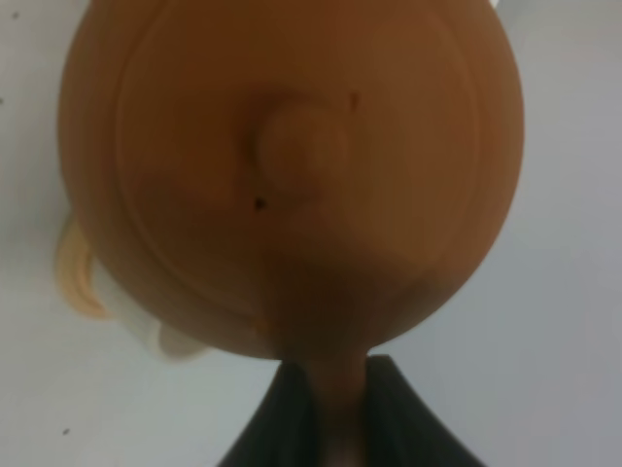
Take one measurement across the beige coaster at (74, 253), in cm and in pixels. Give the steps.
Real size ≈ 1.2 cm
Edge pixels: (56, 278), (90, 268)
Size in pixels = √((90 - 56)² + (278 - 268)²) = 35 px
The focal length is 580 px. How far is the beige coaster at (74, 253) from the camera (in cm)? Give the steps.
Depth = focal length · real size / size in pixels = 580 · 1.2 / 35 = 19.9 cm
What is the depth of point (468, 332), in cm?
42.0
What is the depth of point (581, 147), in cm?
38.0
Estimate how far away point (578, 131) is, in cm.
37.8
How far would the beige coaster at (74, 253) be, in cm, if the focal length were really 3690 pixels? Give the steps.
Depth = focal length · real size / size in pixels = 3690 · 1.2 / 35 = 126.5 cm
